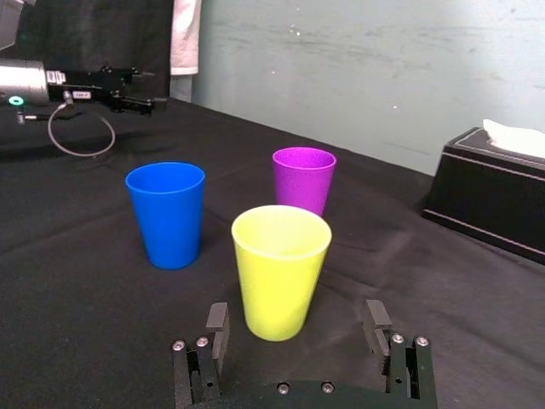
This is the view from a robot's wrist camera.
Hey, which is nearer the camera, the purple cup seen at [303, 178] or the yellow-green cup seen at [281, 270]?
The yellow-green cup.
What distance is the blue cup seen at [167, 213] from the camera at (centimetres)?
26.3 centimetres.
Is it the spot at [264, 84] or the black tissue box seen at [495, 200] that's farther from the camera?
The spot at [264, 84].
Does the spot at [104, 109] appear closer to the camera than the spot at [15, 321] in this picture?
Nope.
